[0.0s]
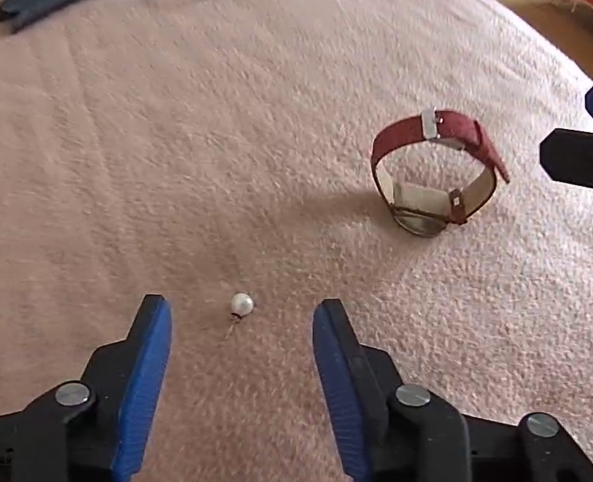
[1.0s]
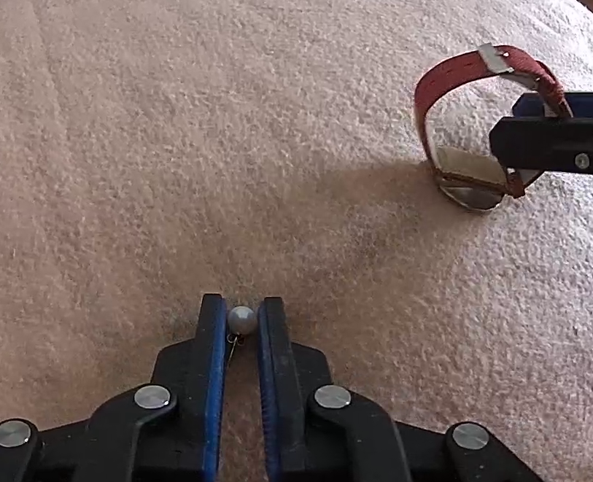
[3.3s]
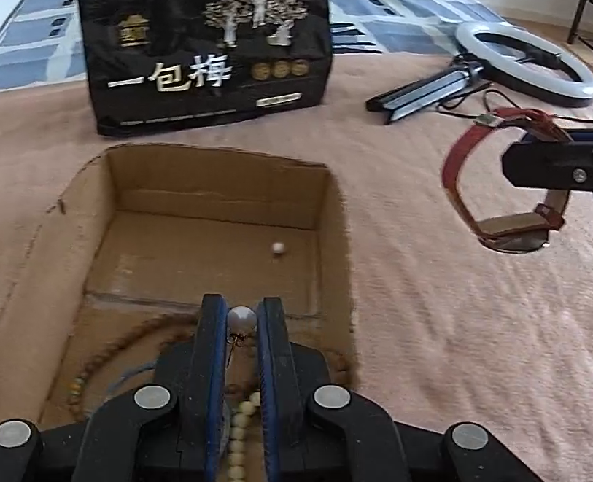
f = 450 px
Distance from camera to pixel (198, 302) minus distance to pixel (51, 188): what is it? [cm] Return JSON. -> {"result_cm": -5.4}
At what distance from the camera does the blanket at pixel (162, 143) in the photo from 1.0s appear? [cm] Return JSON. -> {"result_cm": 15.1}
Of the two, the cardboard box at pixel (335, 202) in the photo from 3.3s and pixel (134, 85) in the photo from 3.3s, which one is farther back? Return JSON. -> {"result": "pixel (134, 85) in the photo from 3.3s"}
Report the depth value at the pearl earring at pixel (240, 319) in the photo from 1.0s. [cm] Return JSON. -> {"result_cm": 12.0}
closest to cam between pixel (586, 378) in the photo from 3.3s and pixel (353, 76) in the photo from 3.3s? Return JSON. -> {"result": "pixel (586, 378) in the photo from 3.3s"}
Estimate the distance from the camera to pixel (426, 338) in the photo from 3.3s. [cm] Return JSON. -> {"result_cm": 28.6}
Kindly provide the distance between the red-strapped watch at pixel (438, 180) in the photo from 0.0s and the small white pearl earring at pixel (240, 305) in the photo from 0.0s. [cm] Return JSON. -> {"result_cm": 12.4}
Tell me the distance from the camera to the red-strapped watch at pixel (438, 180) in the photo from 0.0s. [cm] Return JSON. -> {"result_cm": 22.5}
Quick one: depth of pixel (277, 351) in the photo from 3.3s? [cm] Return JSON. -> {"result_cm": 9.5}
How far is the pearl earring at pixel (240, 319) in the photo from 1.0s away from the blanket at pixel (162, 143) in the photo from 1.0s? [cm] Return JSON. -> {"result_cm": 7.1}
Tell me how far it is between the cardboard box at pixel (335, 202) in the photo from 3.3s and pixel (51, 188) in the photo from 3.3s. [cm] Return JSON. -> {"result_cm": 23.5}
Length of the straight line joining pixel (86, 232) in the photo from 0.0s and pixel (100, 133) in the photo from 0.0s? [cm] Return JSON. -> {"result_cm": 6.0}
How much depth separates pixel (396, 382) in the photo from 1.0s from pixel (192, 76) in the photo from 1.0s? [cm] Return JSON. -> {"result_cm": 4.9}
